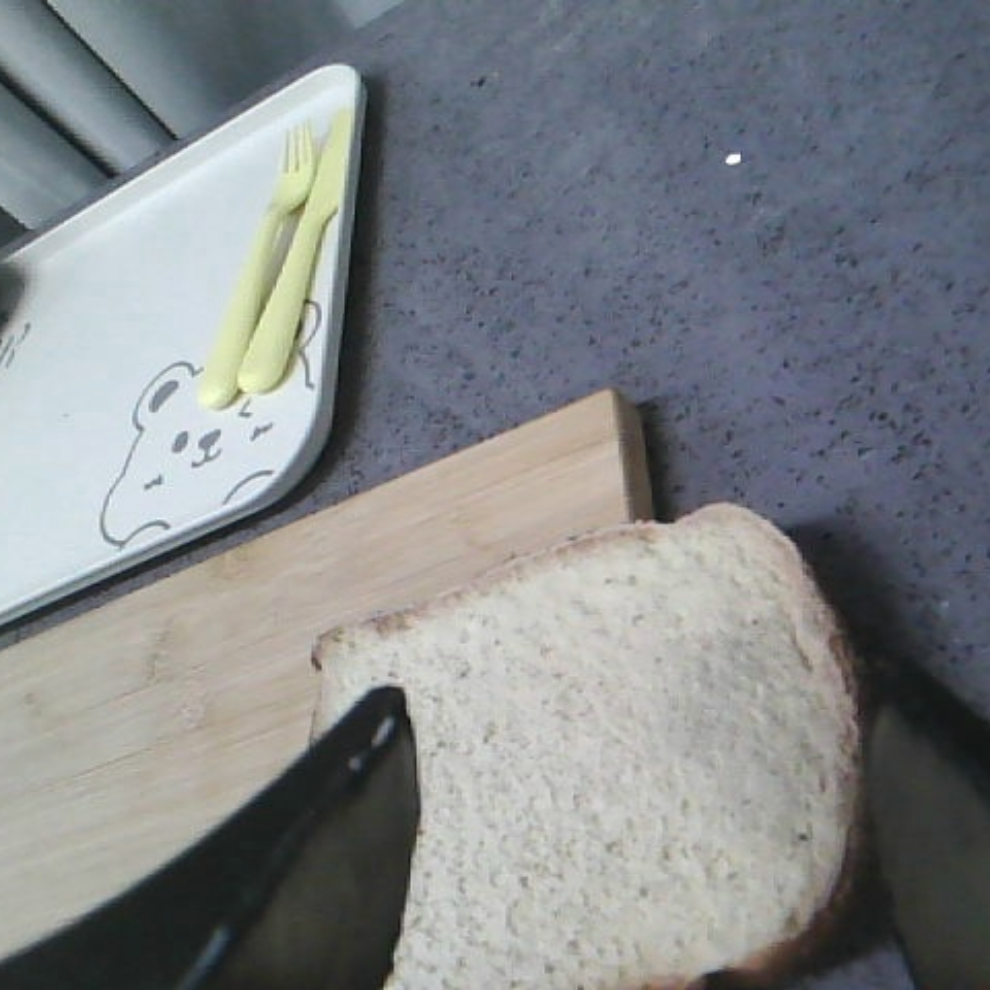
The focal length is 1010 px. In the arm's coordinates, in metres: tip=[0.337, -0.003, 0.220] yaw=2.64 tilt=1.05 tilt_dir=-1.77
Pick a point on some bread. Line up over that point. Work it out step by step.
Bread: at (632, 702)
Spot straight below the gripper: (930, 931)
Offset right in the image ≈ -0.047 m
Offset up in the image ≈ 0.044 m
Image right, in the arm's axes = (cos(yaw), sin(yaw)) = (cos(2.64), sin(2.64)) = (-0.877, 0.481)
Image up, in the arm's axes = (-sin(yaw), cos(yaw)) = (-0.481, -0.877)
Move = offset right × image right + offset up × image up = -0.047 × (-0.877, 0.481) + 0.044 × (-0.481, -0.877) = (0.020, -0.061) m
New position = tip + move = (0.337, -0.003) + (0.020, -0.061) = (0.357, -0.064) m
Distance to move = √(0.020² + (-0.061)²) = 0.064 m
Lined up already (within 0.02 m)? 0.064 ≥ 0.02, so no
